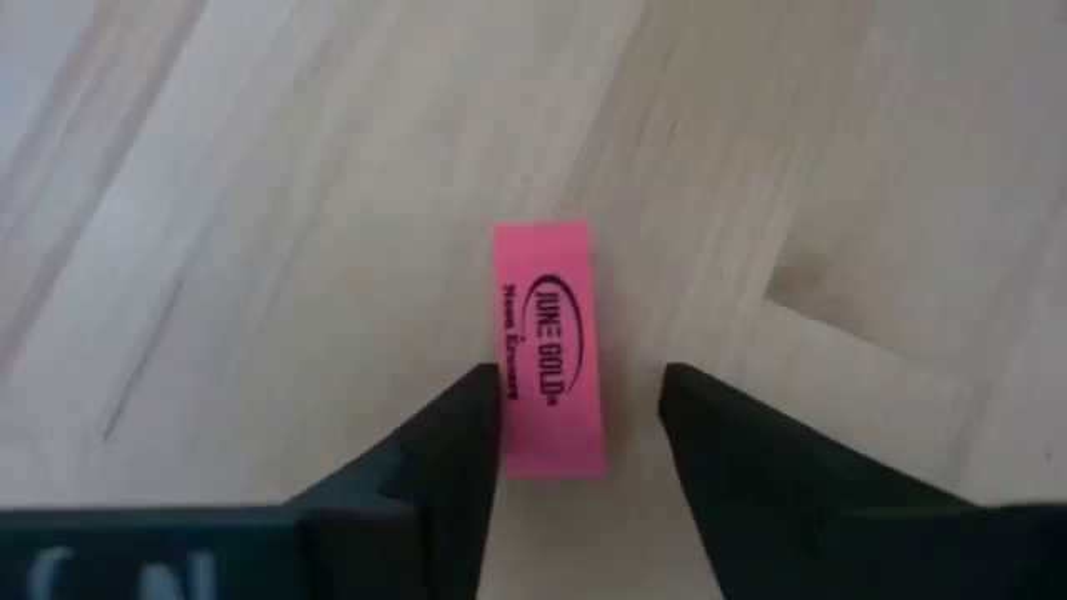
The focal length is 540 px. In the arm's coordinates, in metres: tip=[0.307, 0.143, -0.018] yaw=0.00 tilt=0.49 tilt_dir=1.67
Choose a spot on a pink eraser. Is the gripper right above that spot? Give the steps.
Pink eraser: pixel (544, 342)
Where the gripper would land: (586, 389)
Gap right in the picture: about -0.008 m
Gap up in the picture: about 0.009 m
Picture right, in the arm's axes = (cos(yaw), sin(yaw)) = (cos(0.00), sin(0.00)) = (1.000, 0.000)
Picture up, in the arm's axes = (-sin(yaw), cos(yaw)) = (0.000, 1.000)
Move = gap right * picture right + gap up * picture up = -0.008 * (1.000, 0.000) + 0.009 * (0.000, 1.000) = (-0.008, 0.009) m
Target = tip + move = (0.307, 0.143) + (-0.008, 0.009) = (0.299, 0.152) m
Length of the move = sqrt((-0.008)^2 + 0.009^2) = 0.012 m
Lined up (within 0.02 m)? 0.012 < 0.02, so yes
